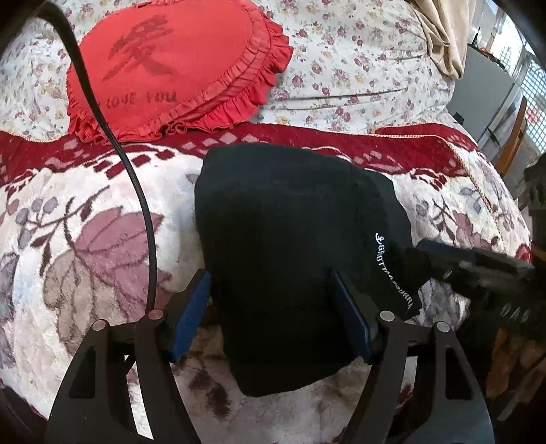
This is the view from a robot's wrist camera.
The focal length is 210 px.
At what distance from the camera does the red frilled heart pillow at (171, 68) appear? [centimetres] Answer: 21.3
Work out how much farther the spot at pixel (269, 148) lies from the camera than the spot at pixel (368, 318) does. [centimetres] Answer: 11.0
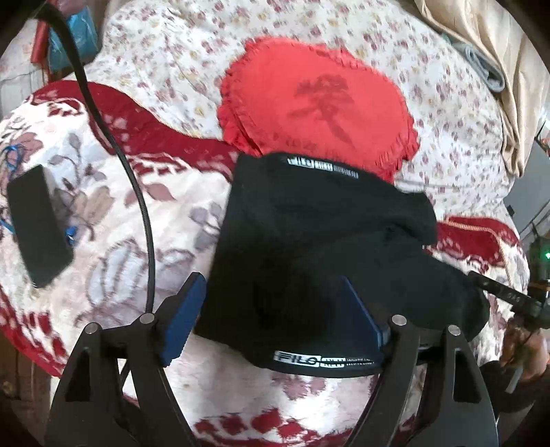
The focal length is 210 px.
At what distance from the camera does the red frilled cushion at (316, 103) appear? [centimetres] Answer: 31.6
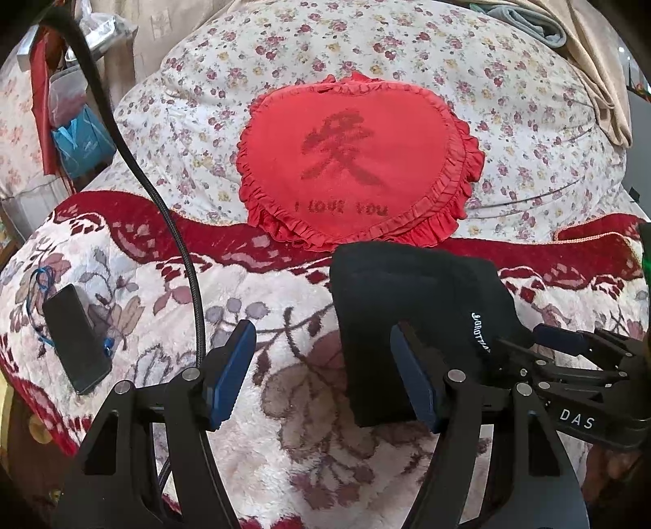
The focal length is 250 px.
At what distance from the camera does the spot at pixel (300, 144) appear? [centimetres] Answer: 34.5
